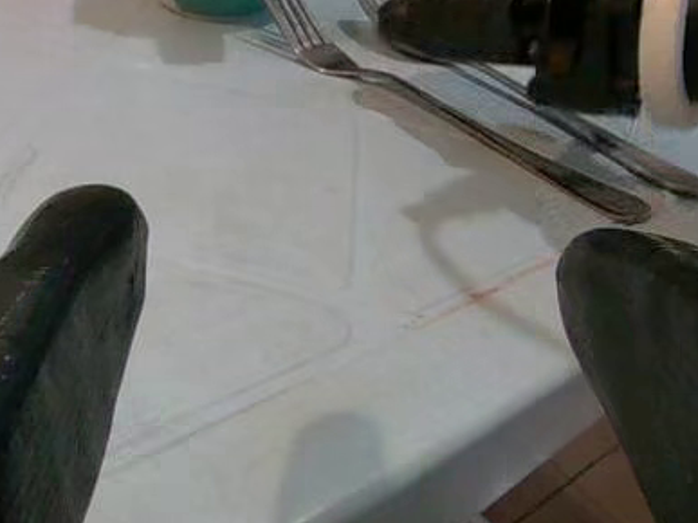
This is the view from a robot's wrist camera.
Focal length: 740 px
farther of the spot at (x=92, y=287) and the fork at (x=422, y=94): The fork at (x=422, y=94).
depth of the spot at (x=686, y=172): 10.9 inches.
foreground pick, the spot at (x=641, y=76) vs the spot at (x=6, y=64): The spot at (x=641, y=76).
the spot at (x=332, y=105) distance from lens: 11.0 inches.
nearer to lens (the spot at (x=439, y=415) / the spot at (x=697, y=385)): The spot at (x=697, y=385).
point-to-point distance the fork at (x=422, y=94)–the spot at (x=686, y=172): 4.1 inches.
